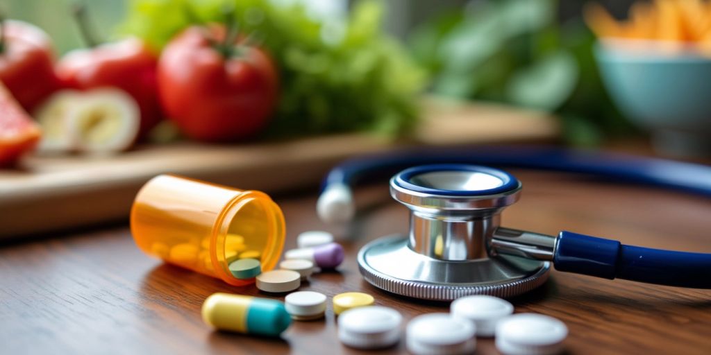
measured depth of the yellow and teal capsule at [245, 315] (centimeters): 29.8
camera-to-pixel [1, 74] distance (centimeters): 46.8
distance from camera to pixel [550, 290] (centimeters): 33.7
